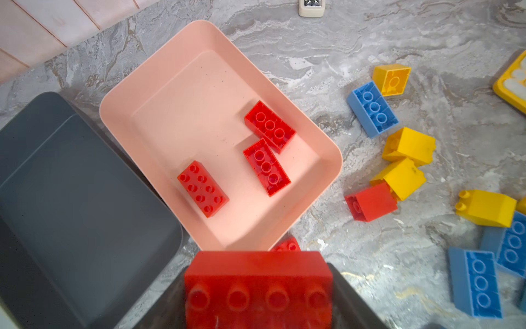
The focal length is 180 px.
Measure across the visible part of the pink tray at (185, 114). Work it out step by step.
Actual size ≈ 18.6 cm
Edges: (162, 198), (274, 85)
Apparent size = √((274 − 162)² + (198 − 85)²) = 159 px
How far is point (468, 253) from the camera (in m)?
0.211
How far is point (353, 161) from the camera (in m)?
0.252
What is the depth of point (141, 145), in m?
0.258
